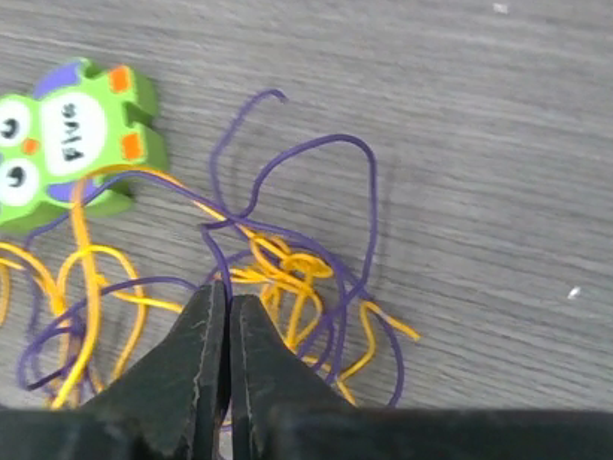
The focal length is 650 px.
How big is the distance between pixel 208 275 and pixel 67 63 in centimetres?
10.5

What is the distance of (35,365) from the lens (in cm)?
23.0

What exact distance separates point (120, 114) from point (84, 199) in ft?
0.104

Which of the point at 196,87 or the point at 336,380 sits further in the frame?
the point at 196,87

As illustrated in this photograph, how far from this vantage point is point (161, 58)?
9.31 inches

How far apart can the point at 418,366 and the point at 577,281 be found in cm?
5.2

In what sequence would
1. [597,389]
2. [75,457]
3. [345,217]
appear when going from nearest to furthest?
[75,457]
[597,389]
[345,217]

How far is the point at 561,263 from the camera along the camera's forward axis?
0.641 ft

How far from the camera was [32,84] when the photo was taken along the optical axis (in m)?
0.249

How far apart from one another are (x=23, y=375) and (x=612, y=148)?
0.212m

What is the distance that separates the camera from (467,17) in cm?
21.2

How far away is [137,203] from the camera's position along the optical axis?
0.230 m

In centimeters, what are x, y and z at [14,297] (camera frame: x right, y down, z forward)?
(-11.2, 2.6, 23.7)

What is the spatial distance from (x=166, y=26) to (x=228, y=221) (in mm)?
80

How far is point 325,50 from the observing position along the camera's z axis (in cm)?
22.2

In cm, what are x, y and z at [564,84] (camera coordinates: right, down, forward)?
(7.7, -4.4, 20.3)

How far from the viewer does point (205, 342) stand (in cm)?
10.6

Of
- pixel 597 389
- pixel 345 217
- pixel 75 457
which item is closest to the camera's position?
pixel 75 457

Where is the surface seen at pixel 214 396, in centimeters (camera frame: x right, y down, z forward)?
(-1.3, 2.3, 8.8)

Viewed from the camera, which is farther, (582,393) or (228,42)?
(228,42)

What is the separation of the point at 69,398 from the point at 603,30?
0.695ft

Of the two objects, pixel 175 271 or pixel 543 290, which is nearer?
pixel 543 290

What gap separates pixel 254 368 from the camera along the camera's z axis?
3.75 inches
